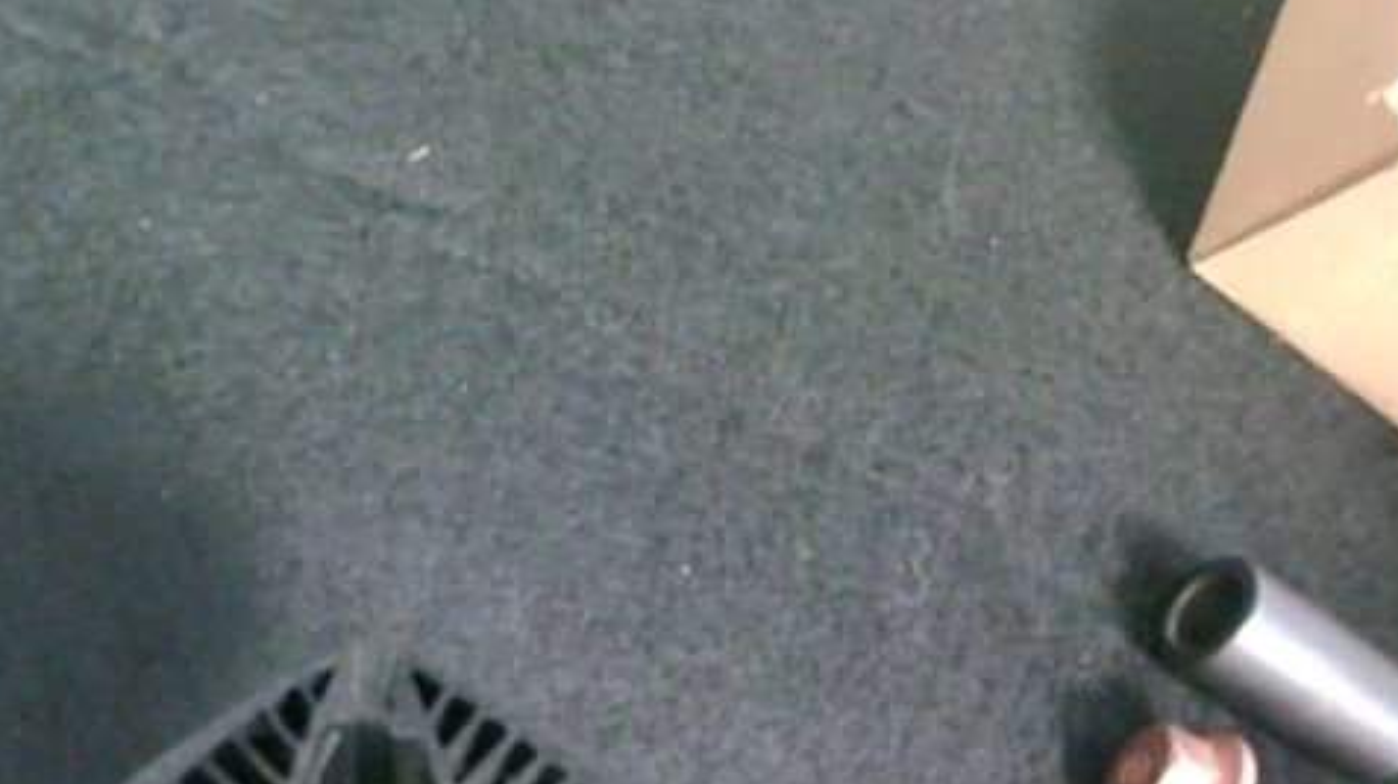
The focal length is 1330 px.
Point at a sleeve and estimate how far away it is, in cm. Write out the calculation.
Position in the image: (1305, 665)
Endpoints: (1264, 727), (1336, 619)
Size in pixels = √((1336 − 1264)² + (727 − 619)²) = 130 px
Physical size ≈ 1.6 cm
Depth = focal length × physical size / size in pixels = 1330 × 1.6 / 130 = 16.4 cm
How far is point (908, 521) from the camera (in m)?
0.17
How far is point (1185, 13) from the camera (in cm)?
21.6
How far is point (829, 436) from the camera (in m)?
0.17
